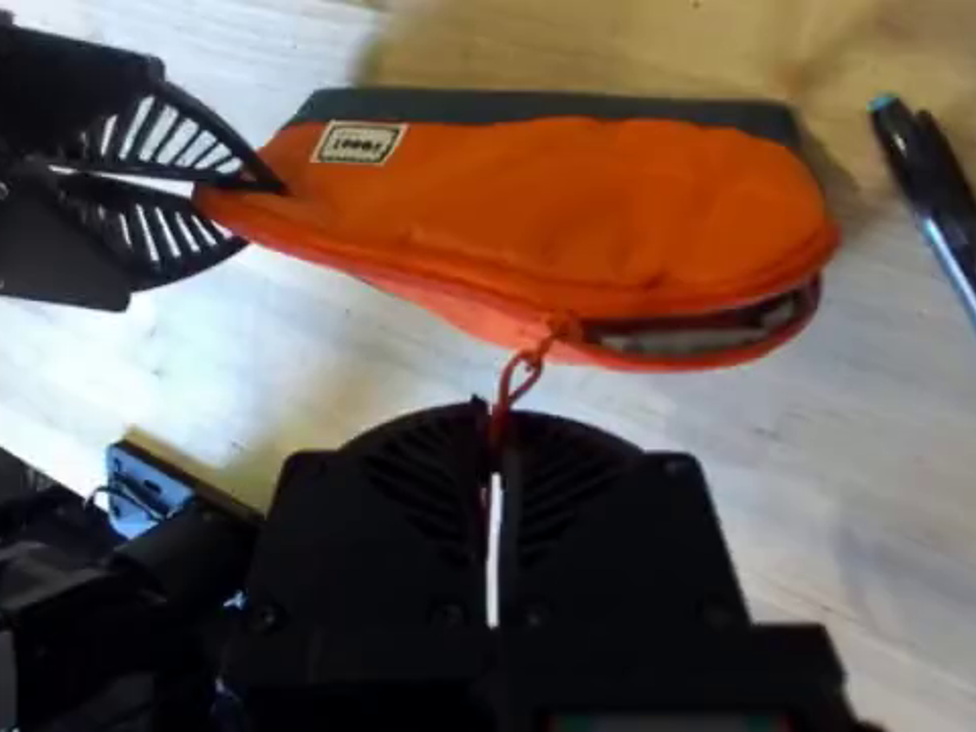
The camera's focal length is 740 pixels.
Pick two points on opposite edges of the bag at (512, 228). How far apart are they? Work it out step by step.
True span ≈ 21.2 cm
Endpoints: (205, 215), (837, 242)
Span in pixels = √((837 − 205)² + (242 − 215)²) = 633 px
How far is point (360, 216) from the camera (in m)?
0.253
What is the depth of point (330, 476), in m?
0.142
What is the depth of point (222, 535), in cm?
44.3
